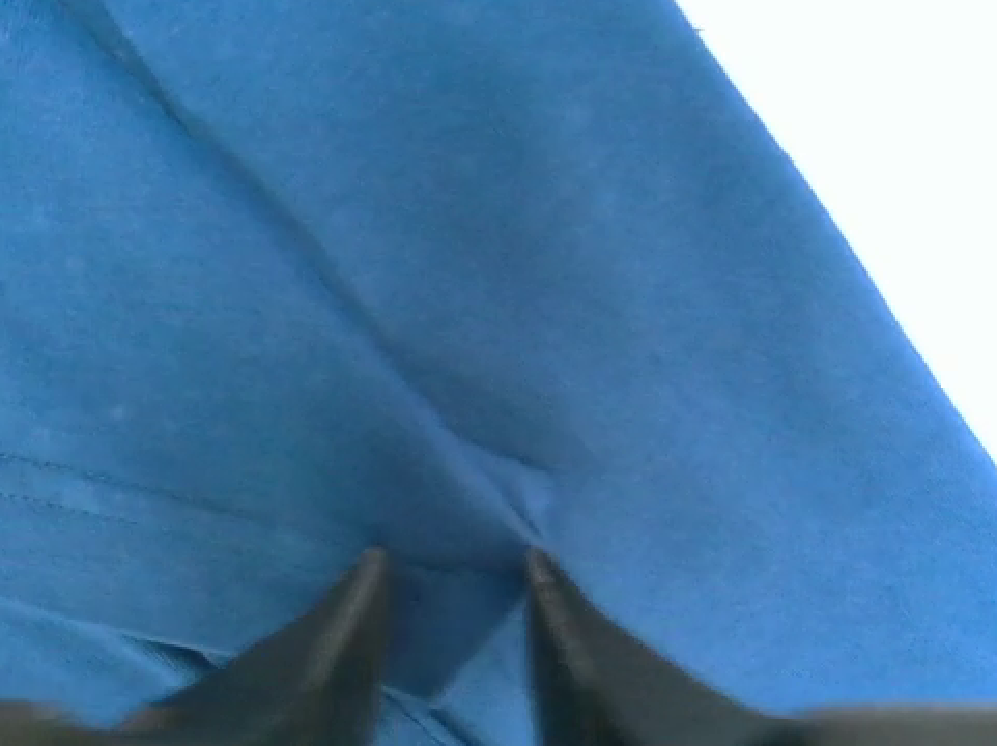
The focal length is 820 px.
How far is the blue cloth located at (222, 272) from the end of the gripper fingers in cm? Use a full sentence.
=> The distance separating the blue cloth located at (222, 272) from the fingertips is 6.5 cm.
